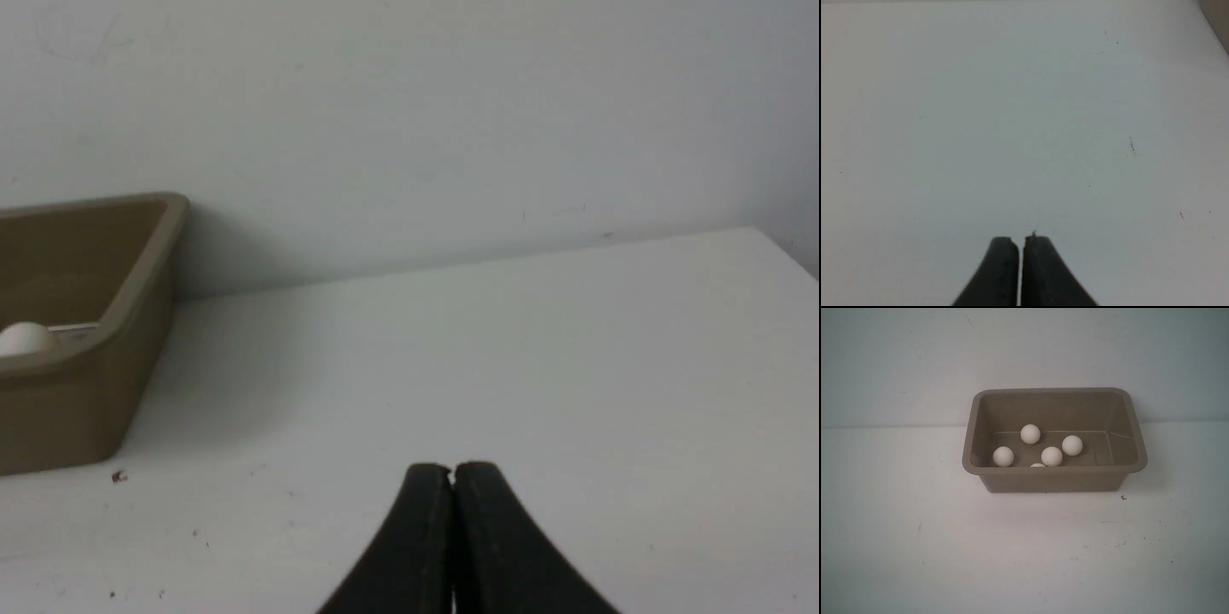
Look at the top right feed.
Out of the surface at x=985, y=294 and the surface at x=1221, y=2, which is closer in?
Options: the surface at x=985, y=294 | the surface at x=1221, y=2
the surface at x=985, y=294
Distance from camera: which is greater, the surface at x=1146, y=3 or the surface at x=1007, y=143?
Options: the surface at x=1146, y=3 | the surface at x=1007, y=143
the surface at x=1146, y=3
Depth of the surface at x=950, y=85 from the viewer?
Options: 63 cm | 42 cm
42 cm
Estimate the distance from the camera to the surface at x=934, y=75.
Options: 44 cm | 20 cm
44 cm
Give the depth of the surface at x=1224, y=85 relative to the camera.
Options: 42 cm | 78 cm | 144 cm
42 cm
What's the as-the-crow-flies distance from the surface at x=1221, y=2 to the surface at x=1224, y=85?
Options: 13 cm | 5 cm | 8 cm
8 cm
